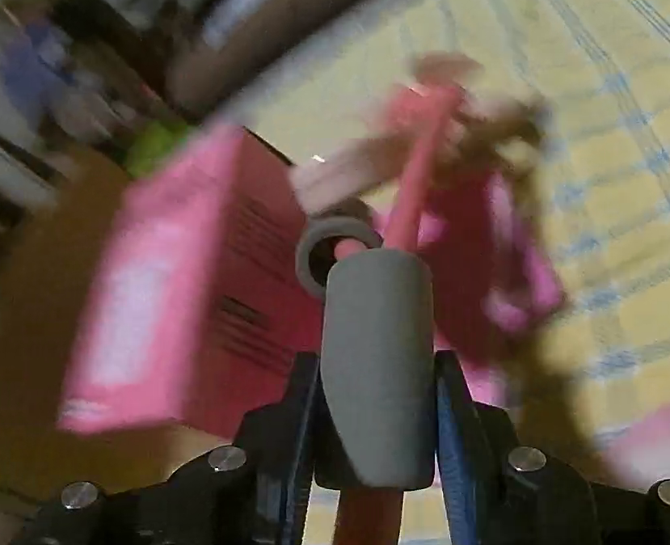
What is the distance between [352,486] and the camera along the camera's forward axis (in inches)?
3.87

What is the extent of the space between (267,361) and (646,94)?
237 millimetres

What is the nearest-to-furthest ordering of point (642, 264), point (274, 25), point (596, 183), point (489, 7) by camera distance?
point (642, 264)
point (596, 183)
point (489, 7)
point (274, 25)

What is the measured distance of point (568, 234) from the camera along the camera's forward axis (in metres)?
0.220

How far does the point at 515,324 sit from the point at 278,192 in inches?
5.22

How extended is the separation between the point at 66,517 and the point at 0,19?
2300 millimetres

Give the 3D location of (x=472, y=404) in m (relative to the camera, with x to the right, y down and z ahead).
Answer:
(0.028, 0.028, 0.098)

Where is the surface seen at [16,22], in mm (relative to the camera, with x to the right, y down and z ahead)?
(-1336, -980, 1543)

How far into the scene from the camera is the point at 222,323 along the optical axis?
19.9 cm

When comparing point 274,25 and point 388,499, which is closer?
point 388,499

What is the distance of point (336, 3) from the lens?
0.965 metres

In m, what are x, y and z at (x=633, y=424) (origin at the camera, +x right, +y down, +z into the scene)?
(0.112, 0.061, 0.159)

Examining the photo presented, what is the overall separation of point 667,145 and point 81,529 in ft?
0.862

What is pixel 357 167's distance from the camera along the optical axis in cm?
21.7

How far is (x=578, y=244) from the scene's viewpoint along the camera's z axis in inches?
8.41

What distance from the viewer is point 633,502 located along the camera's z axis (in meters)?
0.069

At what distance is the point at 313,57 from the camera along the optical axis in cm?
58.2

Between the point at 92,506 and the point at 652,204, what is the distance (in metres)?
0.233

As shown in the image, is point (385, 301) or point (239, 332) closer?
point (385, 301)

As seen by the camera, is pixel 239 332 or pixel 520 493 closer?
pixel 520 493

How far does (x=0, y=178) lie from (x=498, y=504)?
1974 mm

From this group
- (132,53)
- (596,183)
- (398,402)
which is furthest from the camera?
(132,53)

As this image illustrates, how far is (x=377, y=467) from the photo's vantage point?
9.8cm
